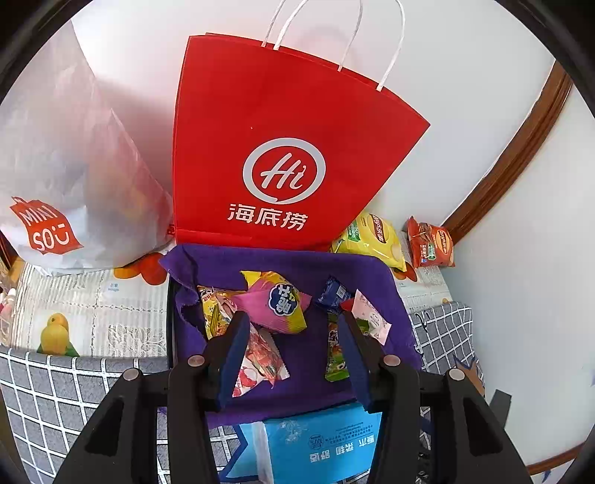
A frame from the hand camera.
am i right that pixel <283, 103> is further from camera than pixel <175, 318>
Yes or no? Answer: no
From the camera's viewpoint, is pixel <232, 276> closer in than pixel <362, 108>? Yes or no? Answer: no
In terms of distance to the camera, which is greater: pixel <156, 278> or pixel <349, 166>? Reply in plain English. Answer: My answer is pixel <156, 278>.
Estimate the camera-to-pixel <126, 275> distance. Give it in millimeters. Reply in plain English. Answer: The depth is 244 mm.
